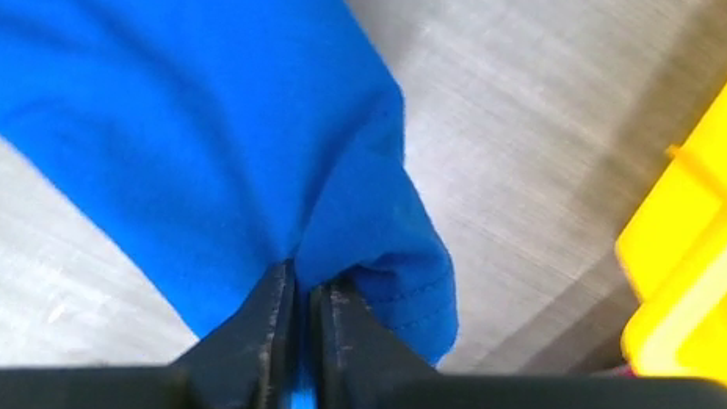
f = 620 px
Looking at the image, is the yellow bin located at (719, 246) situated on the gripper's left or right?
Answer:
right
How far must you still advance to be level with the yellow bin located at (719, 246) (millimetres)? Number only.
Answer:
21
